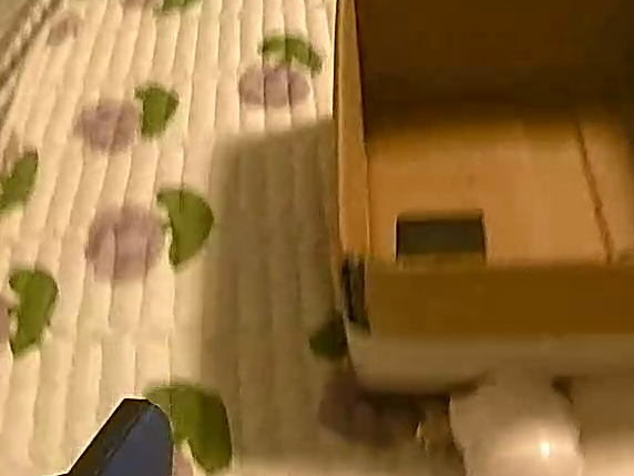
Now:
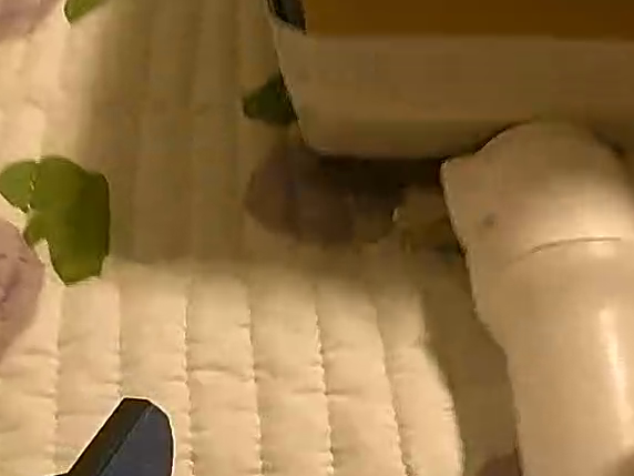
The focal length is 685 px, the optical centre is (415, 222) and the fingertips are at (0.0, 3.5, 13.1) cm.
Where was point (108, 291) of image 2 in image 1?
out of view
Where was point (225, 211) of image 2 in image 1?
[305, 425]
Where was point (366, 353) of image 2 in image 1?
out of view
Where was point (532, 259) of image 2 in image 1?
[504, 467]
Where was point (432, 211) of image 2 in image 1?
[442, 429]
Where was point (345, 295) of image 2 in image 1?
out of view
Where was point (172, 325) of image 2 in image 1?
out of view
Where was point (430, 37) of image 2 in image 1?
[444, 343]
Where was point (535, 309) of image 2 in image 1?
out of view
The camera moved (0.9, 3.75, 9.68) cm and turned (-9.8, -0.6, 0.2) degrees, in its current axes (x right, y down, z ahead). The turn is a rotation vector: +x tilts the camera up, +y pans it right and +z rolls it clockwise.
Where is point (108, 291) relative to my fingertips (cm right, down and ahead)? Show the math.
In image 1: out of view, so can't triangulate
Depth ≈ 15.1 cm
Right of the camera ≈ -7.3 cm
Down from the camera ≈ 1.6 cm
Offset = (right, down, depth) − fingertips = (-7.3, 1.6, 15.1) − (0.0, 3.5, 13.1) = (-7.3, -1.9, 2.0) cm
Between the fingers? no
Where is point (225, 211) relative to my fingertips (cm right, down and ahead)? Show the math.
In image 1: (305, 425)
Lens distortion: small
Corrected for the turn = (305, 425) rotated by (9.8, 0.6, -0.2) degrees = (317, 303)
Shift in x = 317 − 225 = 92 px
Pixels from centre = 317 − 415 = -98 px
Depth = (focal length × move right − pixels from centre × move ahead) ÷ shift = (685 × 0.9 − (-98) × 9.68) ÷ 92 = (616.5 − (-948.64)) ÷ 92 = 1565.14 ÷ 92 = 17.0 cm
Right of the camera = (x − centre x) × depth ÷ focal length = (225 − 415) × 17.0 ÷ 685 = -4.7 cm
Down from the camera = (y − centre y) × depth ÷ focal length = (211 − 222) × 17.0 ÷ 685 = -0.3 cm
Offset = (right, down, depth) − fingertips = (-4.7, -0.3, 17.0) − (0.0, 3.5, 13.1) = (-4.7, -3.8, 3.9) cm
Between the fingers? no
